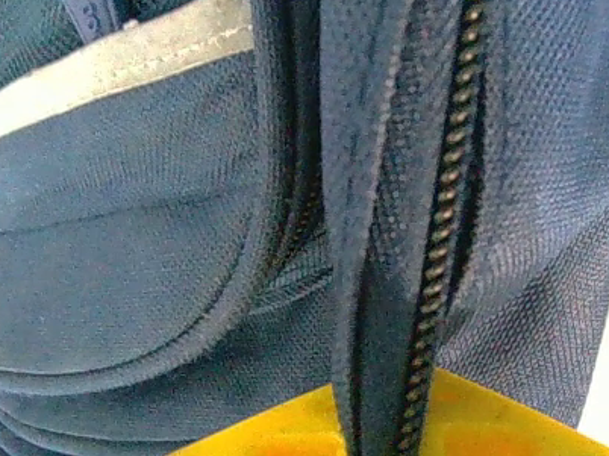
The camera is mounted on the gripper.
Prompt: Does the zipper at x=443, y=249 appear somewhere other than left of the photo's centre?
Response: Yes

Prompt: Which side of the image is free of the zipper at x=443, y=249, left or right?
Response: Left

